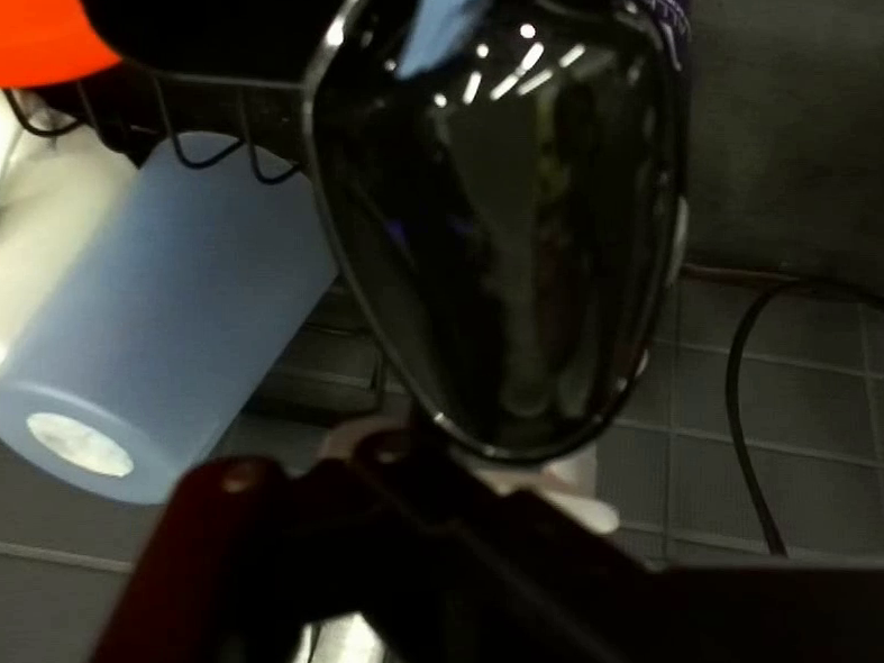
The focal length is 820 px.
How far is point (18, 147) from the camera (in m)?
0.287
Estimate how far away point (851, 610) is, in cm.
8.7
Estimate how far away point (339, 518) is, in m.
0.109
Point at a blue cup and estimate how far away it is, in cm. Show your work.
Location: (167, 320)
Opposite edges: (54, 475), (266, 184)
Span in the image = √((266 − 54)² + (475 − 184)²) = 360 px
Physical span ≈ 12.4 cm
Depth = focal length × physical span / span in the image = 820 × 12.4 / 360 = 28.2 cm
